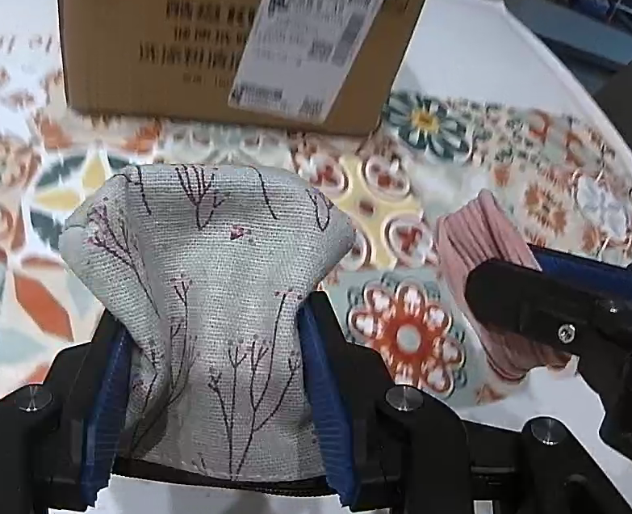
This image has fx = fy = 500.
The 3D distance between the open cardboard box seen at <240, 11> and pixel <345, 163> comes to 135 mm.
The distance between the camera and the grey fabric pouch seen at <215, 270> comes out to 112 mm.
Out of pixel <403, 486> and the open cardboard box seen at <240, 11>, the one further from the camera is the open cardboard box seen at <240, 11>.
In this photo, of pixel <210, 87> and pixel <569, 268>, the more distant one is pixel <210, 87>.
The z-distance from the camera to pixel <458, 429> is 81 mm.
